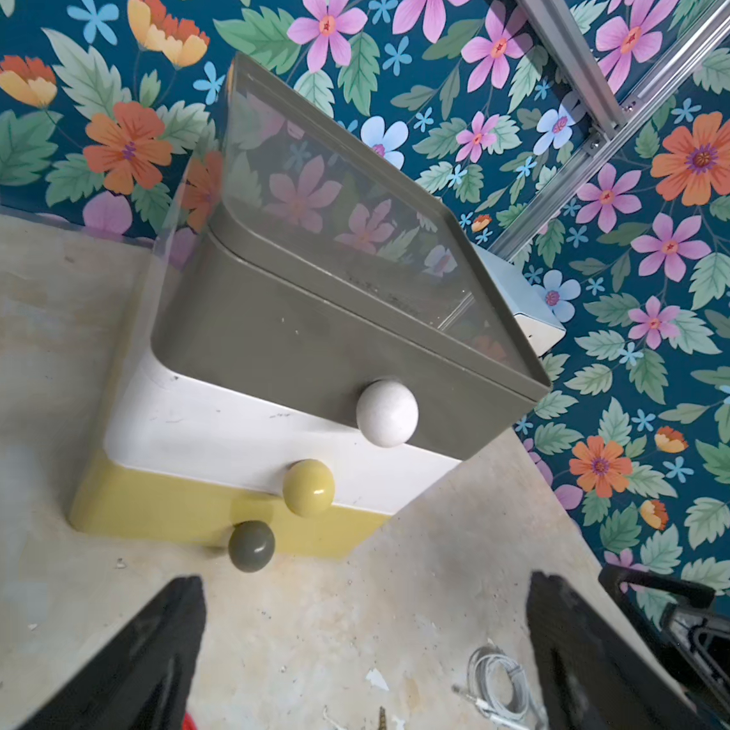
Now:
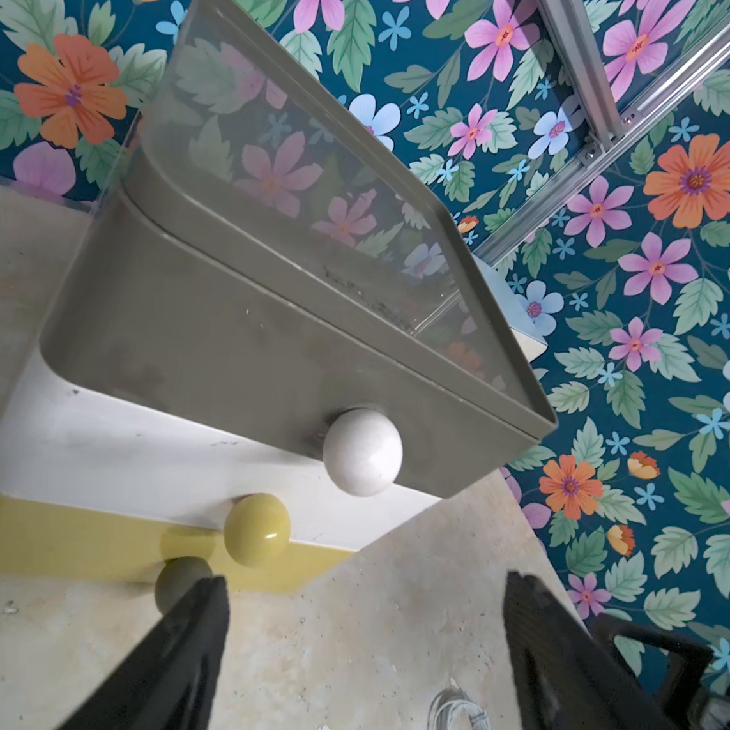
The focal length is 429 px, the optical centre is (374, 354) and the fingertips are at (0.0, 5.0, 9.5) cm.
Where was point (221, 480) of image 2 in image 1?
[278, 449]
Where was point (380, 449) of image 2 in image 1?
[399, 408]
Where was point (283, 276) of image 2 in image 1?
[319, 282]
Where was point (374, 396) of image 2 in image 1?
[394, 370]
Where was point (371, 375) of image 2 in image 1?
[390, 354]
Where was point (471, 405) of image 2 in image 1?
[473, 374]
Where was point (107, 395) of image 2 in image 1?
[197, 379]
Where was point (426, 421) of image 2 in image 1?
[438, 390]
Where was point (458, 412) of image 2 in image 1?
[464, 381]
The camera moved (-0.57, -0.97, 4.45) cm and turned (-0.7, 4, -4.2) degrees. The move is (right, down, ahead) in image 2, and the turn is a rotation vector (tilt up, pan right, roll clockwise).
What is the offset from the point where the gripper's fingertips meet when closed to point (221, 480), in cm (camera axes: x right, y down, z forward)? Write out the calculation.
Match in image 1: (278, 449)
Lens distortion: small
Without the rotation = (278, 449) rotated by (0.7, -4, 4.2) degrees = (240, 437)
Disparity in y = 437 - 480 = -43 px
Pixels from centre = 437 - 354 = 83 px
Depth = (focal length * move down - pixels from centre * move ahead) / disparity = (429 * (-0.97) - 83 * 4.45) / (-43) = (-416.13 - 369.35) / (-43) = -785.48 / (-43) = 18.3 cm
Right of the camera ≈ -6.5 cm
Down from the camera ≈ 5.0 cm
Offset = (right, down, depth) - fingertips = (-6.5, 5.0, 18.3) - (0.0, 5.0, 9.5) = (-6.5, 0.0, 8.8) cm
Would the fingertips close on that exact spot? no
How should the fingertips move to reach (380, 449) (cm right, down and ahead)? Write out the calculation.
Match in image 1: (399, 408)
Lens distortion: small
Without the rotation = (399, 408) rotated by (0.7, -4, 4.2) degrees = (365, 403)
Disparity in y = 403 - 449 = -46 px
Pixels from centre = 403 - 354 = 49 px
Depth = (focal length * move down - pixels from centre * move ahead) / disparity = (429 * (-0.97) - 49 * 4.45) / (-46) = (-416.13 - 218.05) / (-46) = -634.18 / (-46) = 13.8 cm
Right of the camera ≈ 0.2 cm
Down from the camera ≈ 2.9 cm
Offset = (right, down, depth) - fingertips = (0.2, 2.9, 13.8) - (0.0, 5.0, 9.5) = (0.2, -2.1, 4.3) cm
Would the fingertips close on that exact spot? no
